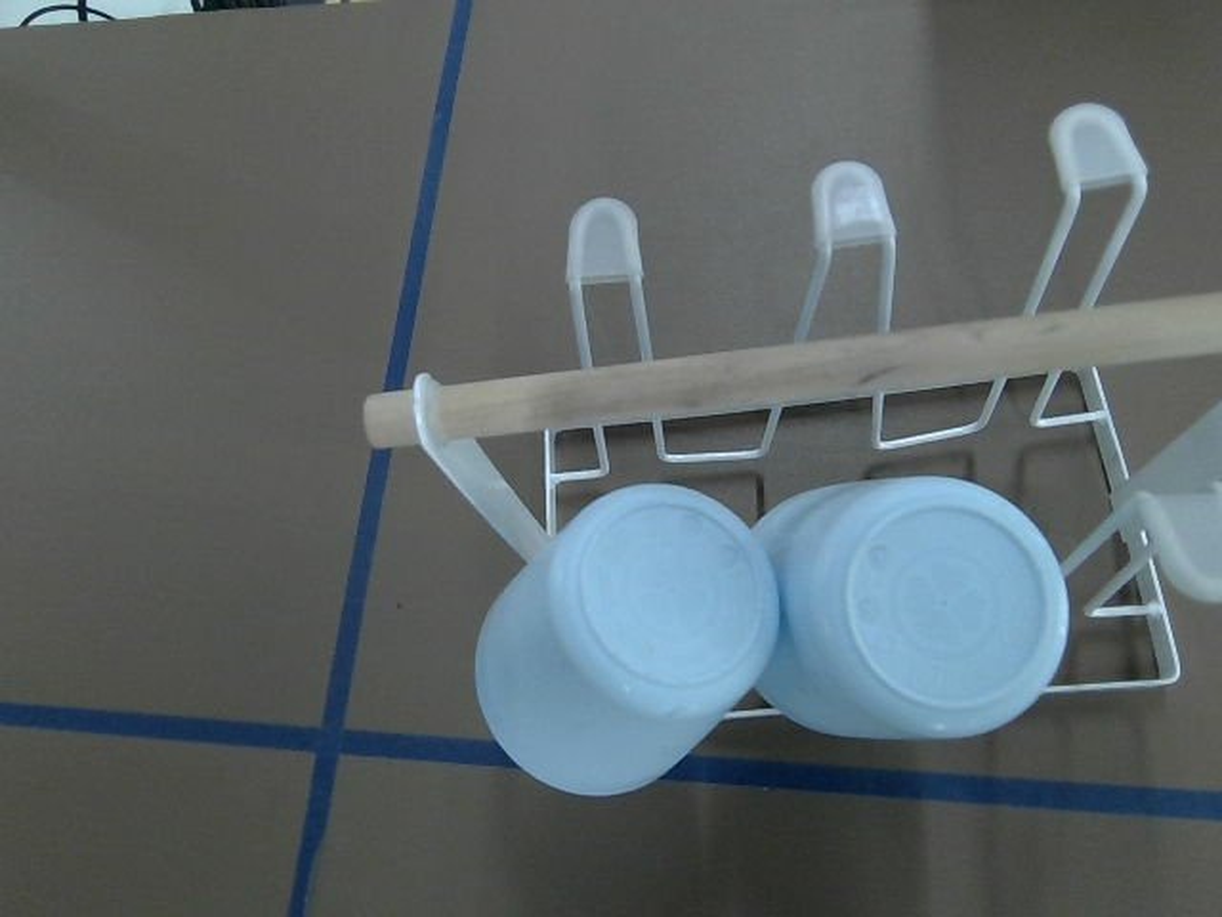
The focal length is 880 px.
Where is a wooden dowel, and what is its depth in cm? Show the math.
Pixel: (1156, 329)
Edge pixels: (826, 341), (833, 400)
Size in pixels = sqrt((833 - 826)**2 + (400 - 341)**2) = 59 px
Physical size ~ 1.3 cm
Distance = focal length * physical size / size in pixels = 880 * 1.3 / 59 = 19.4 cm
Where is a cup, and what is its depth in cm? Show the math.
Pixel: (634, 631)
Edge pixels: (540, 553), (713, 726)
Size in pixels = sqrt((713 - 540)**2 + (726 - 553)**2) = 245 px
Physical size ~ 5.7 cm
Distance = focal length * physical size / size in pixels = 880 * 5.7 / 245 = 20.5 cm
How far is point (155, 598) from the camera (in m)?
0.40
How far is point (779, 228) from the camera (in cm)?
41.3
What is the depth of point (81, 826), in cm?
36.7
